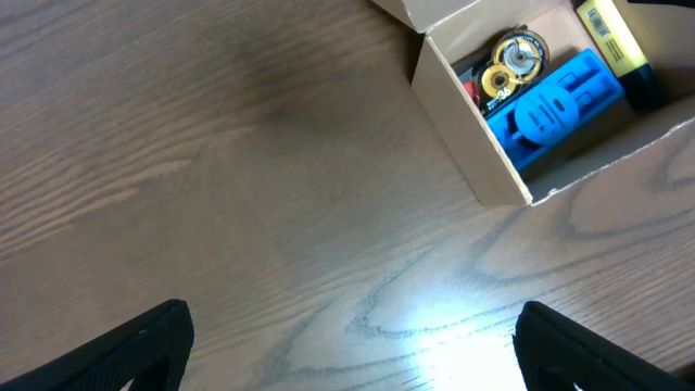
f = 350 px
Reaching the yellow highlighter means the fingers travel 22 cm right, 8 cm up and 27 cm forward.
The lateral move that lines the hand up with the box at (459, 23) is 8 cm right.
From the lens, the box is about 25 cm away.
